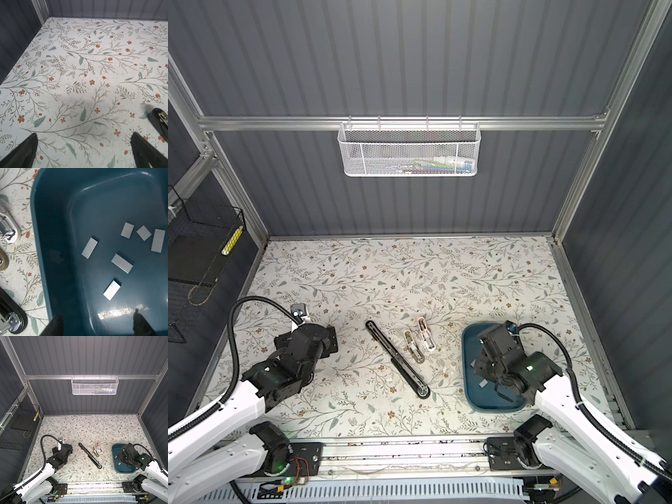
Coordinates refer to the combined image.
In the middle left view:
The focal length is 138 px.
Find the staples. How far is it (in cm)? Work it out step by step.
Pixel: (122, 263)
Edges: (113, 257), (130, 269)
Apparent span = sqrt((130 - 113)^2 + (269 - 257)^2) = 21 px
True span ≈ 2.7 cm
Depth = focal length * true span / apparent span = 138 * 2.7 / 21 = 17.7 cm
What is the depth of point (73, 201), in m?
0.20
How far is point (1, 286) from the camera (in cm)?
23.8
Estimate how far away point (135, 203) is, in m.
0.18
